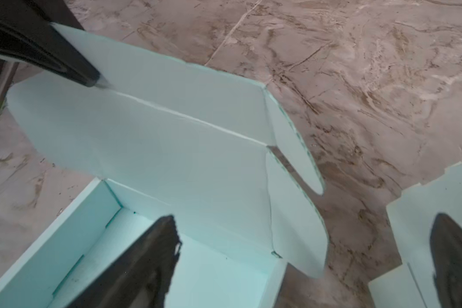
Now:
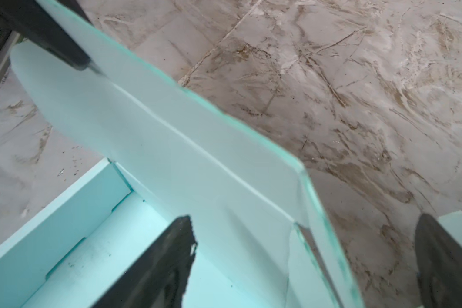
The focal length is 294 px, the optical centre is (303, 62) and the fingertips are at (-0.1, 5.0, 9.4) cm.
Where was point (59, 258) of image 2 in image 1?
[63, 276]
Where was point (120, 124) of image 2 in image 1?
[119, 130]
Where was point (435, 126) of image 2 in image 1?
[398, 119]
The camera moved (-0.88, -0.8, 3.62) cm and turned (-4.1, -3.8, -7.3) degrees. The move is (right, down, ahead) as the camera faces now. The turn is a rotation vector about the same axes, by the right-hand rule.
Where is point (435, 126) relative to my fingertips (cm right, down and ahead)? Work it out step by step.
In image 1: (398, 119)
Lens distortion: small
Corrected for the turn = (398, 119) rotated by (4.1, 3.8, 7.3) degrees = (412, 111)
Shift in x = 412 − 435 = -23 px
Pixels from centre = 412 − 303 = 109 px
Depth = (focal length × move right − pixels from centre × move ahead) ÷ shift = (294 × (-0.88) − 109 × 3.62) ÷ (-23) = (-258.72 − 394.58) ÷ (-23) = -653.3 ÷ (-23) = 28.4 cm
Right of the camera ≈ 12.8 cm
Down from the camera ≈ 5.8 cm
From the fingertips = (right, down, depth) − fingertips = (12.8, 5.8, 28.4) − (-0.1, 5.0, 9.4) = (12.9, 0.8, 19.0) cm
Would the fingertips close on that exact spot? no
